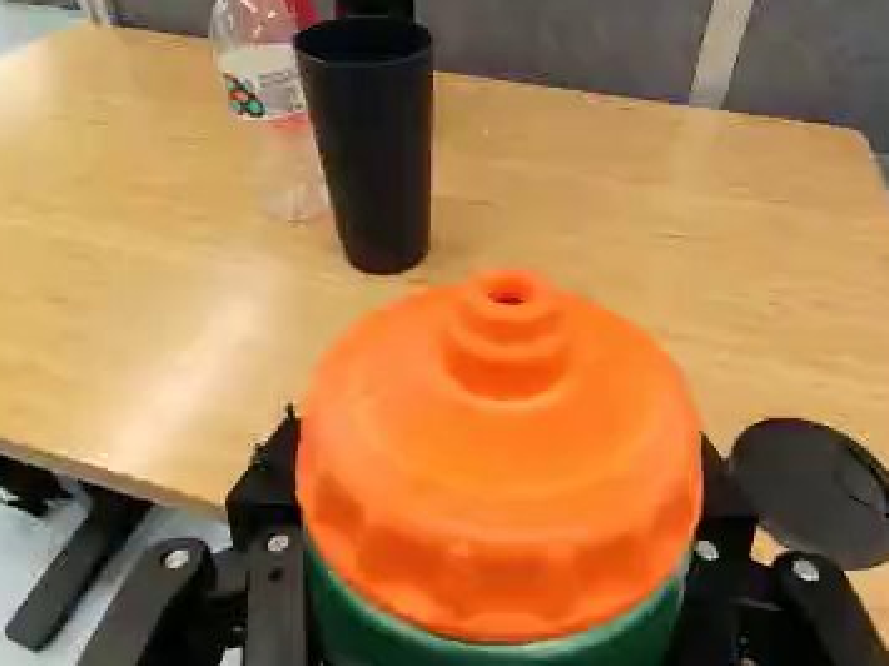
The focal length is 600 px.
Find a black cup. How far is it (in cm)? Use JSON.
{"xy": [349, 81], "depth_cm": 35.2}
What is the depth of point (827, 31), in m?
0.652
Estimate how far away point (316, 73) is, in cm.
35.4
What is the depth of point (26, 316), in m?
0.417
